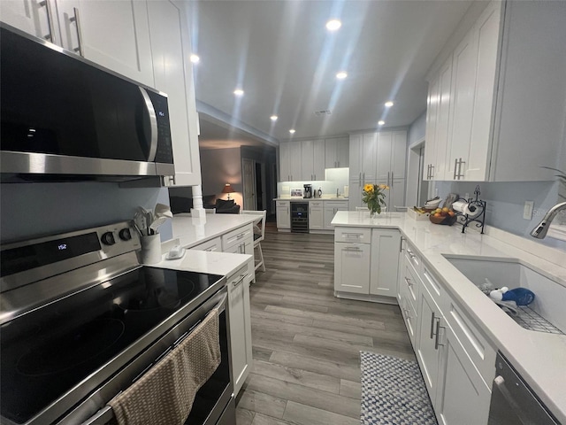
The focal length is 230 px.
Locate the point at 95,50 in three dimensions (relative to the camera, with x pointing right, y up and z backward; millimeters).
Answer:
(-807, 697, -993)

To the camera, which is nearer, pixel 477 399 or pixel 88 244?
pixel 477 399

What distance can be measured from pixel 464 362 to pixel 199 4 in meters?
2.50

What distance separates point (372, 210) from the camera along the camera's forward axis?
9.19 feet

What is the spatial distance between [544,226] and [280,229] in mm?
5665

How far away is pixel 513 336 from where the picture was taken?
2.36 ft

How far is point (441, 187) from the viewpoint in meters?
3.21

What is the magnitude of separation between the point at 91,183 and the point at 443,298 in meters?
1.90

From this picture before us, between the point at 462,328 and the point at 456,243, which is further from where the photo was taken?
the point at 456,243

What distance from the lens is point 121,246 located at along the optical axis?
1240 millimetres

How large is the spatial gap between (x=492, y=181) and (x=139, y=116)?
2.00m

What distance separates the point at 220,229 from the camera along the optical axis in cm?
223

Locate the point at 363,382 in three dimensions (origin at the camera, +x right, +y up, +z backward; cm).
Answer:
(56, -118, -160)

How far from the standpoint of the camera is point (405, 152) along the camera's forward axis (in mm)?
5258

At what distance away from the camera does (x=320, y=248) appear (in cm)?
473

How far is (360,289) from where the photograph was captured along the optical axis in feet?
8.57

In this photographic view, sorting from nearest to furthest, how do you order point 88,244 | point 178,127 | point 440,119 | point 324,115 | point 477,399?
point 477,399
point 88,244
point 178,127
point 440,119
point 324,115

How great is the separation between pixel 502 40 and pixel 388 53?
1.02m

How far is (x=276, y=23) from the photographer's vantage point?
69.4 inches

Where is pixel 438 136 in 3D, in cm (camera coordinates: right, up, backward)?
(154, 75, -230)

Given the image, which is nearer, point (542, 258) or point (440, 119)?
point (542, 258)

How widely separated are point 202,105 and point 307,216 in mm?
3648

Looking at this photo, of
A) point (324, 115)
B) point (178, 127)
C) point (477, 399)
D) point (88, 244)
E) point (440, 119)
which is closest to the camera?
point (477, 399)
